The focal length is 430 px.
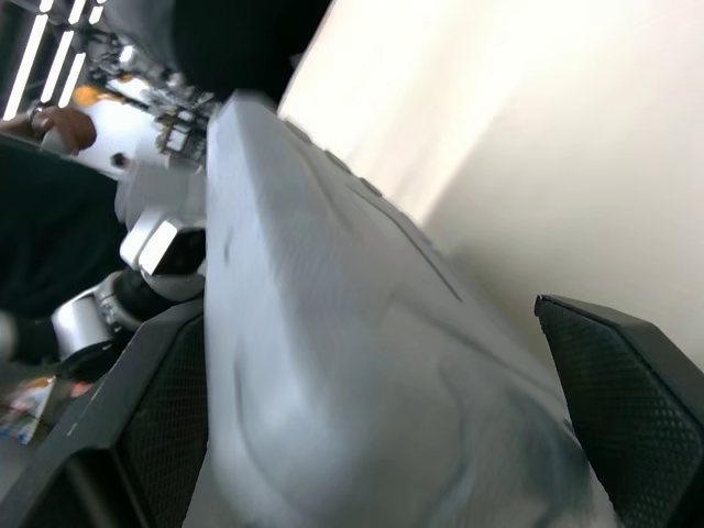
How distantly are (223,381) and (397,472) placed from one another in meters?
0.03

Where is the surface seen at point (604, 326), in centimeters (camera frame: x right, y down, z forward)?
(4.4, 1.2, 7.5)

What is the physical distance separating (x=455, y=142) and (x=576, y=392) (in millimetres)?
215

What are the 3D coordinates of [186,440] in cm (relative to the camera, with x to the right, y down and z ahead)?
(-2.7, 3.0, 7.0)

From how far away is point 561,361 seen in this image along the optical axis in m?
0.09

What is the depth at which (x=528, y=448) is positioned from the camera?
0.247 ft

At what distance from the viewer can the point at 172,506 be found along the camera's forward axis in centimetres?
6.5

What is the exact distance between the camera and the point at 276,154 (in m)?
0.10

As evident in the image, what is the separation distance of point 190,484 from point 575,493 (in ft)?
0.22

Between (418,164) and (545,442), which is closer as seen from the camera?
(545,442)

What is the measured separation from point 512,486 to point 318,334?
0.04 metres

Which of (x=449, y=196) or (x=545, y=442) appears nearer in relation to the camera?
(x=545, y=442)

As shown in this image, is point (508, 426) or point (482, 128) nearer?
point (508, 426)

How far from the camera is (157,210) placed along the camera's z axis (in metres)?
0.25

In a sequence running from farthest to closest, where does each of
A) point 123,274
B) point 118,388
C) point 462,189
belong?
point 123,274, point 462,189, point 118,388

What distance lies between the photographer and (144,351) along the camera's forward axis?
0.227ft

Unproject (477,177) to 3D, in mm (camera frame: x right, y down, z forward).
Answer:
(68, -43, 235)

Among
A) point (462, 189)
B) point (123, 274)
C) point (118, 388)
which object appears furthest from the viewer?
point (123, 274)

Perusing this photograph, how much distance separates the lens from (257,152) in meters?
0.10

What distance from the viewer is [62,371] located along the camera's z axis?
0.31 meters

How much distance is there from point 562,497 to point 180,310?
0.07 meters

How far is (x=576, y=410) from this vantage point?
83 mm
